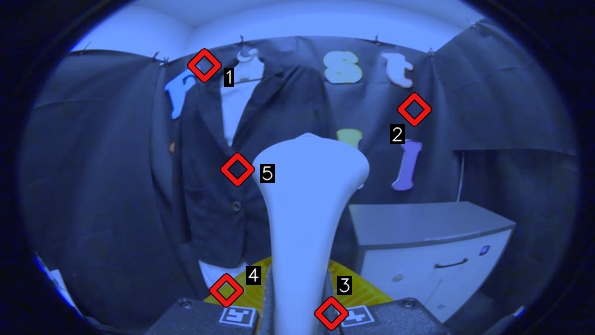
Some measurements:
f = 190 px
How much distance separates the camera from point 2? Roughly 75.0 centimeters
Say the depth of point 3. Roughly 6.0 centimeters
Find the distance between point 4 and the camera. Roughly 7.8 centimeters
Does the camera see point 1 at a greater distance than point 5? Yep
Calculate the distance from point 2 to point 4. Roughly 99.3 centimeters
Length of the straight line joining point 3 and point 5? Roughly 35.6 centimeters
